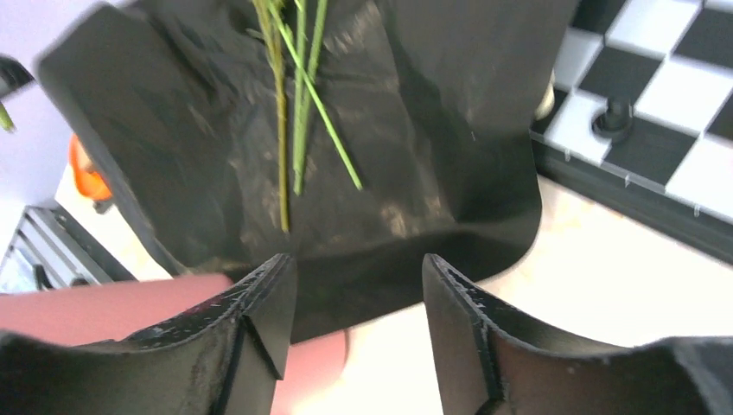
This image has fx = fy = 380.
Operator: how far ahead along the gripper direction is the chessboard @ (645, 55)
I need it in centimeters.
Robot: About 13.2 cm
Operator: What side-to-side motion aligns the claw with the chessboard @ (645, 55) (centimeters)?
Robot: Right 17.1 cm
